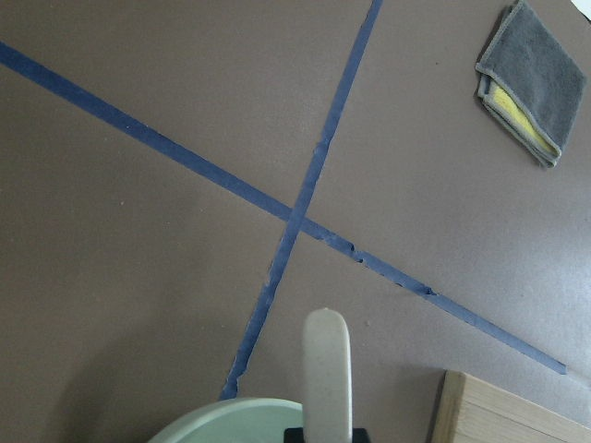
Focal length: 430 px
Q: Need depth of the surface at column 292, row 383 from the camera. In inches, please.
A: approximately 10.5 inches
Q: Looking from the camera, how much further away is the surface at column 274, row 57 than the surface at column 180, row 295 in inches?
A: approximately 1.8 inches
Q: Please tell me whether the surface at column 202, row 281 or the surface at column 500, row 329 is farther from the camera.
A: the surface at column 500, row 329
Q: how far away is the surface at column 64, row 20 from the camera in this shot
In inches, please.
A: approximately 8.8 inches
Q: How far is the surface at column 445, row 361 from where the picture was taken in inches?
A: approximately 13.2 inches
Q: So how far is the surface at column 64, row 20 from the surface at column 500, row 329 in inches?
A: approximately 15.2 inches
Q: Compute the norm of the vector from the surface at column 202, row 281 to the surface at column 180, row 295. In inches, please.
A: approximately 0.6 inches
